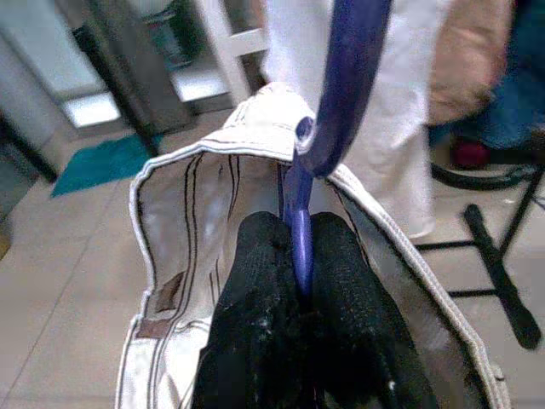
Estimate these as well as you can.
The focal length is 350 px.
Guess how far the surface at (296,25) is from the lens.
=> About 21.1in.
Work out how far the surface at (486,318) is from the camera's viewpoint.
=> About 31.2in.
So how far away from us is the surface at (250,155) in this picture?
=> About 4.1in.
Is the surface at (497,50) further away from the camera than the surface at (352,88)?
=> Yes.
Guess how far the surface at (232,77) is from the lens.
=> About 42.7in.
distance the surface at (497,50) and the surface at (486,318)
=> About 26.4in.
